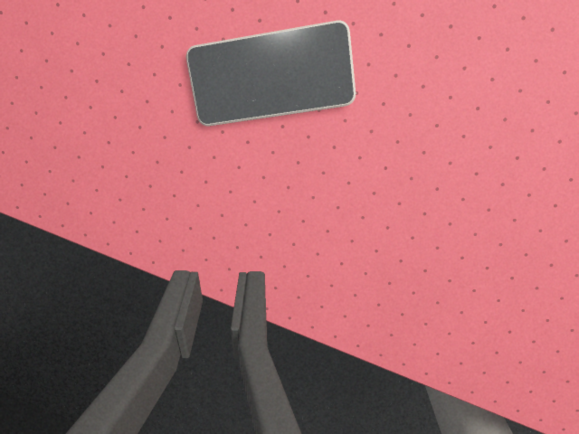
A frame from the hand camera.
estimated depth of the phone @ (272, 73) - 35 centimetres
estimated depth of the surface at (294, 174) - 38 centimetres
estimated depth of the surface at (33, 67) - 38 centimetres
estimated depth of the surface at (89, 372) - 147 centimetres
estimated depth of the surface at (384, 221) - 38 centimetres
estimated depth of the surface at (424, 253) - 38 centimetres
